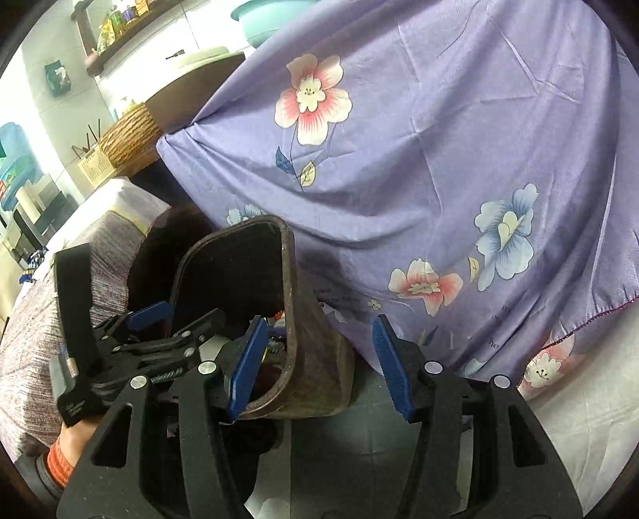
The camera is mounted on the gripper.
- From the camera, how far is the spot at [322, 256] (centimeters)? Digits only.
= 53.9
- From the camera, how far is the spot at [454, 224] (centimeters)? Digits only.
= 30.3
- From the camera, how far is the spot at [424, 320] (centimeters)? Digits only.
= 45.7
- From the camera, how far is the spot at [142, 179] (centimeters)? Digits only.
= 55.8
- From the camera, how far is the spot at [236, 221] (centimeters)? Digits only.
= 59.7
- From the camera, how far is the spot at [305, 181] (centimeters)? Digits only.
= 40.5
